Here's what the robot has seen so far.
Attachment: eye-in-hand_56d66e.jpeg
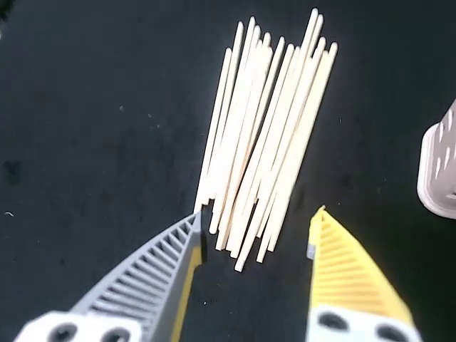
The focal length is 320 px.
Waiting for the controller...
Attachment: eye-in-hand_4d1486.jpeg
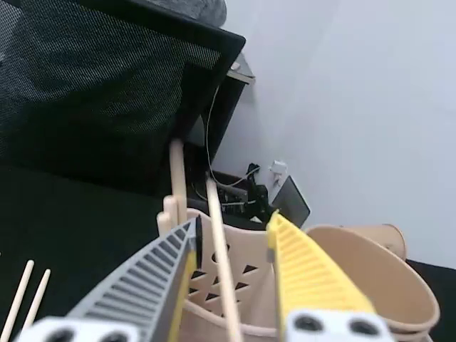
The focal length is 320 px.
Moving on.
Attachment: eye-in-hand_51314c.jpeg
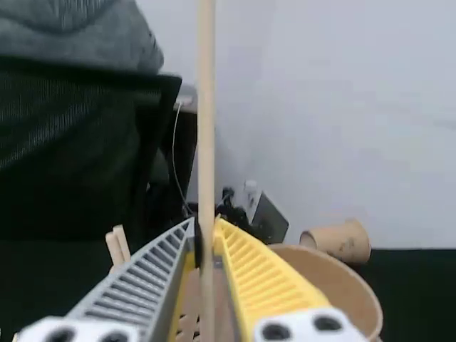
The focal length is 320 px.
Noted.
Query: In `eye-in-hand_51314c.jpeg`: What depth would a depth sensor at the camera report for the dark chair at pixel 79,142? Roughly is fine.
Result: Roughly 61 centimeters.
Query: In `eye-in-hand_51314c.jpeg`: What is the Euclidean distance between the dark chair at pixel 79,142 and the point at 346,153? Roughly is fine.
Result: Roughly 81 centimeters.
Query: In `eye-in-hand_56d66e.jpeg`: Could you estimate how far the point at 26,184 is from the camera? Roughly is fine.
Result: Roughly 33 centimeters.
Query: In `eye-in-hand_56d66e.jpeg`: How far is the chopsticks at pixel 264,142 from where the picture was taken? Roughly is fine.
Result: Roughly 27 centimeters.
